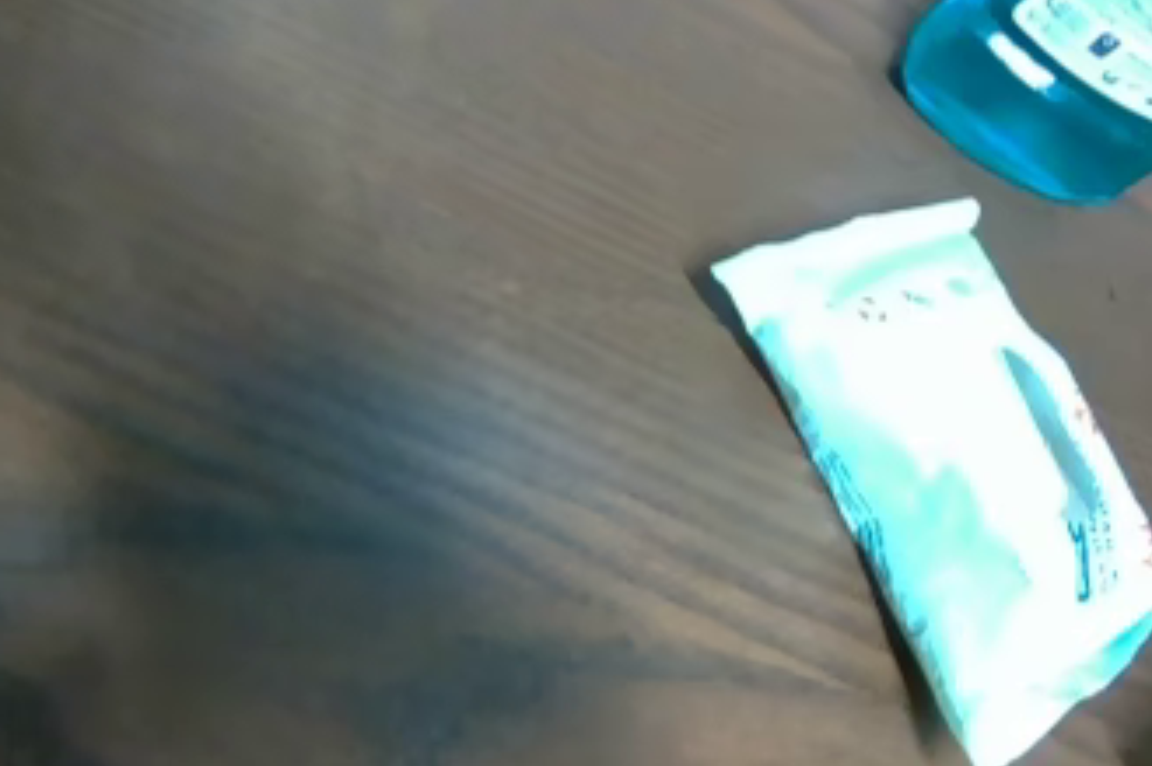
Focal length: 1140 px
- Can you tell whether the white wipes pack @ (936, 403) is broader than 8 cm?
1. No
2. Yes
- 1
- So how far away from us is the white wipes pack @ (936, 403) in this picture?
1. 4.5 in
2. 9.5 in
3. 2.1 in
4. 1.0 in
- 2
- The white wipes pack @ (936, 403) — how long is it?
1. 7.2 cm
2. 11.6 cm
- 2
